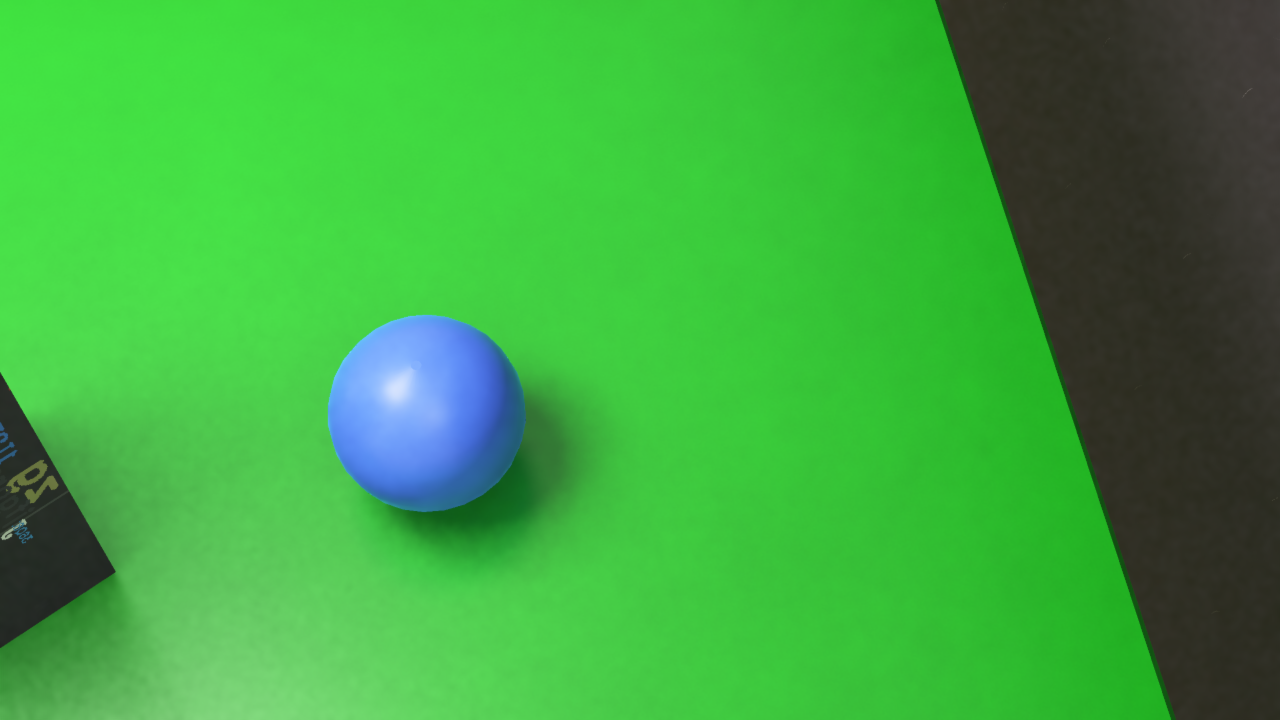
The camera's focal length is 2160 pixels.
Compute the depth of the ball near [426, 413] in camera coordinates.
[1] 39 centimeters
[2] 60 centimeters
2
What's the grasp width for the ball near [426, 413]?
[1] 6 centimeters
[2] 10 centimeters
1
